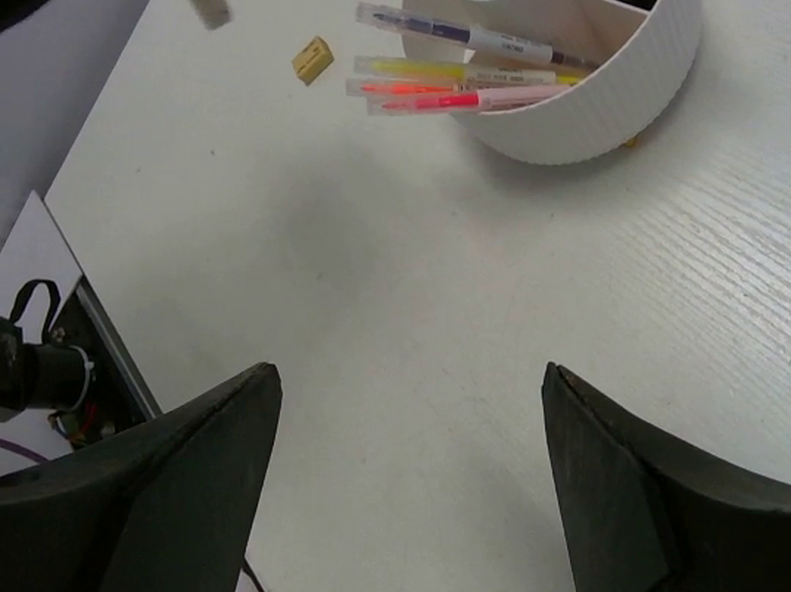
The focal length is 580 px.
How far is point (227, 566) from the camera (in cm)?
11.3
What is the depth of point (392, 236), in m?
0.418
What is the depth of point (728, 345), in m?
0.293
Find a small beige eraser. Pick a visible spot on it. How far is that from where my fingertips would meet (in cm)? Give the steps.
Where the fingertips would meet: at (410, 377), depth: about 14.9 cm
Small beige eraser: at (313, 59), depth: about 47.7 cm
Forward = object depth - fingertip depth = 47.7 - 14.9 = 32.8 cm
Right of the fingertips: about -9.5 cm
Down from the fingertips: about -22.7 cm
Distance = sqrt(forward^2 + right^2 + down^2) = sqrt(32.8^2 + (-9.5)^2 + (-22.7)^2) = 41.0 cm
